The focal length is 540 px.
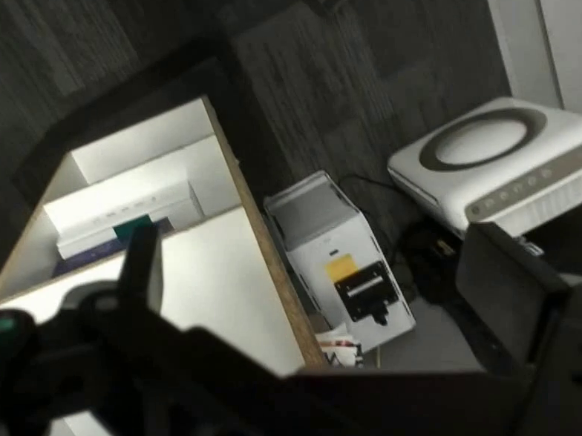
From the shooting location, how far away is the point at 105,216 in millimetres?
725

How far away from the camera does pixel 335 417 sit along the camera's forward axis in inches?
2.90

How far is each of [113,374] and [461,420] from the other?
6.8cm

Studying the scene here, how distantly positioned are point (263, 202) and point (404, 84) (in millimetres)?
464

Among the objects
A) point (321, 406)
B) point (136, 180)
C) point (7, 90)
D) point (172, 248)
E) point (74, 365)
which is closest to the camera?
point (321, 406)

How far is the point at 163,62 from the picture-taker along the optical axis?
116.9cm

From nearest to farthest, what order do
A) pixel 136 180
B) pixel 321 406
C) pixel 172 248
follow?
pixel 321 406
pixel 172 248
pixel 136 180

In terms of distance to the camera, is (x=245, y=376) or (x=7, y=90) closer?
(x=245, y=376)

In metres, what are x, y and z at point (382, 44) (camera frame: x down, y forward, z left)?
(-0.425, 1.367, -0.220)

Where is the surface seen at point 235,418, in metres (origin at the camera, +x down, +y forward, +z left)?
(0.028, 0.076, 0.008)

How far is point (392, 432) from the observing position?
81mm

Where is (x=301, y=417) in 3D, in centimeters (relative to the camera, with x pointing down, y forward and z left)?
(2.7, 7.3, -0.1)

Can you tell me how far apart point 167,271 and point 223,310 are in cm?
7.5

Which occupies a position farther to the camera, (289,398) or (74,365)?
(74,365)

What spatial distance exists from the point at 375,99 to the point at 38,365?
4.554 ft

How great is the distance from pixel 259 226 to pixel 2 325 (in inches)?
18.03

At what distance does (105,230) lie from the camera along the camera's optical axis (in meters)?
0.711

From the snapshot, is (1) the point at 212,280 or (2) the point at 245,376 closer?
(2) the point at 245,376

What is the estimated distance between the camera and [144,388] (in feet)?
0.310

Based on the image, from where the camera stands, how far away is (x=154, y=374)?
3.54 inches

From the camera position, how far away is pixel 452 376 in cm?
9.7

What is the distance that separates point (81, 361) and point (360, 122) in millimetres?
1372

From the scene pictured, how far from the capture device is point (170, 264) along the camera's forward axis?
53.0cm
